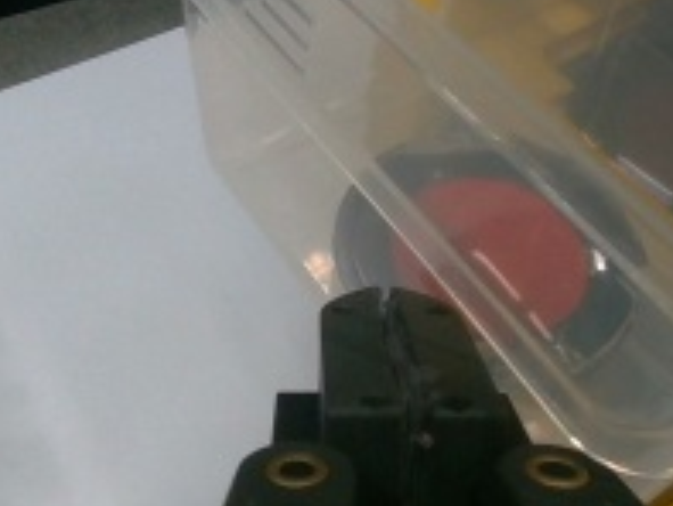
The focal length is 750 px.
Operator: For this photo, is pixel x=52, y=135 or pixel x=111, y=309 closer to the camera? Use a full sentence.
Robot: The nearer to the camera, of pixel x=52, y=135 and pixel x=111, y=309, is pixel x=111, y=309.
Operator: Figure out whether pixel x=507, y=463 or pixel x=11, y=203 is nearer the camera. Use a full sentence.
Robot: Looking at pixel x=11, y=203 and pixel x=507, y=463, what sits nearer the lens is pixel x=507, y=463.
Operator: Please identify which of pixel x=500, y=32 and pixel x=97, y=94 is nearest the camera. Use a full sentence.
Robot: In the depth comparison of pixel x=500, y=32 and pixel x=97, y=94, the closer one is pixel x=500, y=32.
Operator: Say how far pixel x=500, y=32 is from pixel x=111, y=309. (Unit: centimetres) Use a full sentence.
Robot: Measured point to point, pixel x=500, y=32 and pixel x=111, y=309 are 17.9 centimeters apart.
Operator: Give me the range from the camera to pixel x=35, y=90. (Unit: centimetres) Use a full sentence.
Robot: In camera coordinates, pixel x=35, y=90 has a depth of 35.9 centimeters.
